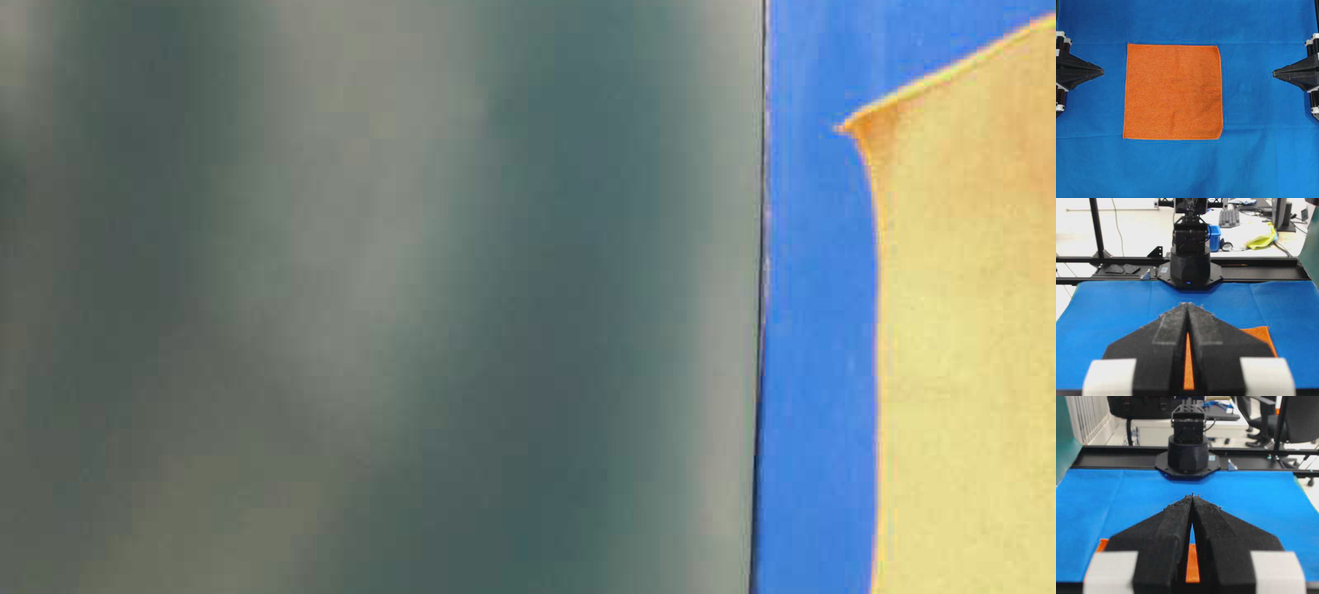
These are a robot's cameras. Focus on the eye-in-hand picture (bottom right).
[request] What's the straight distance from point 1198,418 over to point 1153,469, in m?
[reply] About 0.234 m.
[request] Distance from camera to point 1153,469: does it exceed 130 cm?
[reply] No
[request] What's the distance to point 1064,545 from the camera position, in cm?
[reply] 53.2 cm or so.
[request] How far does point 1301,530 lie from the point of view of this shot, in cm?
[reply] About 58.7 cm.
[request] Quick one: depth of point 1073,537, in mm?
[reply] Close to 553 mm.
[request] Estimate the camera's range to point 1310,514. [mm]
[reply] Its depth is about 638 mm.
